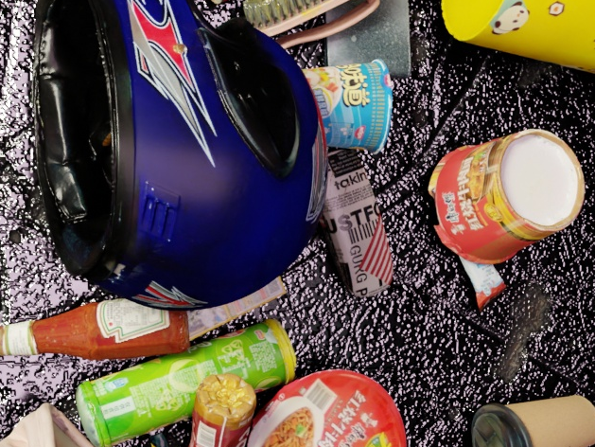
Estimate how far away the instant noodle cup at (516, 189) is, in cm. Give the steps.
Endpoints: (428, 191), (585, 191)
True span ≈ 16.9 cm
Apparent span = 585 − 428 = 157 px
Focal length ≈ 870 px
Distance = focal length × true span / apparent span = 870 × 16.9 / 157 = 93.6 cm
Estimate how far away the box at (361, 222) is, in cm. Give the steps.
Endpoints: (331, 152), (373, 295)
True span ≈ 16.0 cm
Apparent span = √((373 − 331)² + (295 − 152)²) = 149 px
Distance = focal length × true span / apparent span = 870 × 16.0 / 149 = 93.4 cm
